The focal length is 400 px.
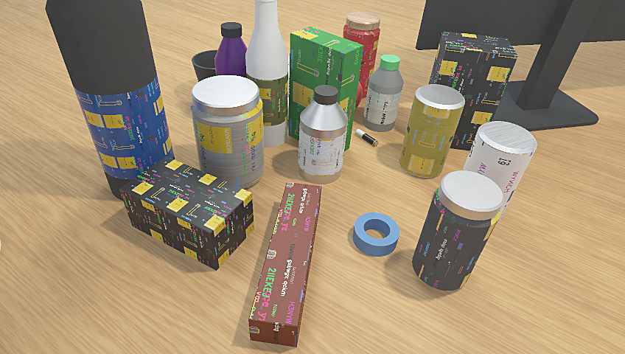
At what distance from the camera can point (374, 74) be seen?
631 mm

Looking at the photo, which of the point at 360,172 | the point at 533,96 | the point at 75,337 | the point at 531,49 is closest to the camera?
the point at 75,337

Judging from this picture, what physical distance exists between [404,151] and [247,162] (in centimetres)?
23.0

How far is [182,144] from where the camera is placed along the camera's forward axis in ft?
2.02

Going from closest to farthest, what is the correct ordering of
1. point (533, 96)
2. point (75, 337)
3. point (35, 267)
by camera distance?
point (75, 337), point (35, 267), point (533, 96)

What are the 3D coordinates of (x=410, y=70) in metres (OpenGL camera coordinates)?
(0.217, 0.235, -0.872)

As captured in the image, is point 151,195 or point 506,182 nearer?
point 151,195

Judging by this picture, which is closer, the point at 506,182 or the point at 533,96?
the point at 506,182

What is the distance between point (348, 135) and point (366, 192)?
105 mm

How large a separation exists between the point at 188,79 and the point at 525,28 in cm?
61.6

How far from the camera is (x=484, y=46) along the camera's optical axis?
21.98 inches

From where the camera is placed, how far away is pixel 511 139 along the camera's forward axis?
452 millimetres

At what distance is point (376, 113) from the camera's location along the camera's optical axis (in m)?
0.65

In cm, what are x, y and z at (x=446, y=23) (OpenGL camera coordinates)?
(20.9, 23.9, -61.7)

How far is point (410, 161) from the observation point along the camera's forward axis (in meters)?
0.57

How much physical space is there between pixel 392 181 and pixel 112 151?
369 millimetres

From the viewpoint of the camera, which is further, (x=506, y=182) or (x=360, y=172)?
(x=360, y=172)

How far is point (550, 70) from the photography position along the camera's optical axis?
0.69 meters

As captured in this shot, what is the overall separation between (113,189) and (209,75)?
0.26 metres

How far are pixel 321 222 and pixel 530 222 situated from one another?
0.912 ft

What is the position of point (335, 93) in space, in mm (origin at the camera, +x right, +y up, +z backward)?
(29, 105, -497)

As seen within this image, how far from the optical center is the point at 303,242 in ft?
1.40

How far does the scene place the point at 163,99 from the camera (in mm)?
719
